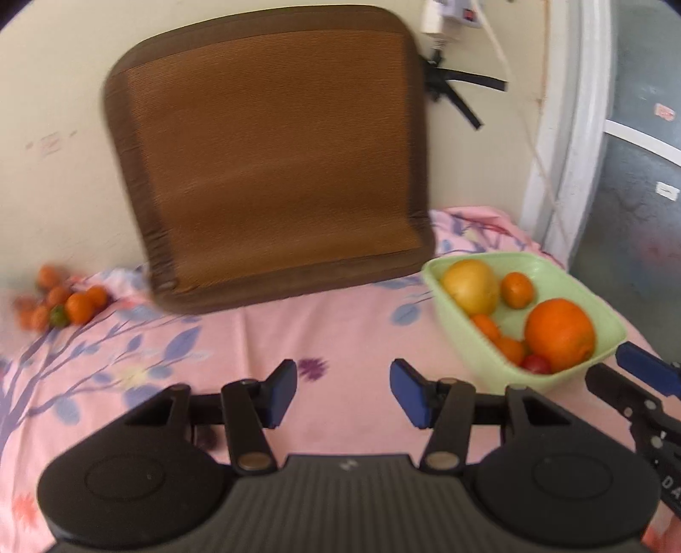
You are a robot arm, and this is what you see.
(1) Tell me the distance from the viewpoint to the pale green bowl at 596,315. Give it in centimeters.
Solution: Looks like 24.9 centimeters.
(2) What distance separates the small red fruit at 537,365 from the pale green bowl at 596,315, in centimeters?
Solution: About 12.3 centimeters.
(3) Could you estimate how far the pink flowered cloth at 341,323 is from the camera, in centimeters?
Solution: It's roughly 30.5 centimeters from the lens.
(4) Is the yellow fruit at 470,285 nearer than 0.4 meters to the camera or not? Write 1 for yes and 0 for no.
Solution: 1
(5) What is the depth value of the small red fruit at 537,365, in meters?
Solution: I'd say 0.203 meters.
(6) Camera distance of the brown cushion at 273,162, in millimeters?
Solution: Estimated at 339 millimeters.
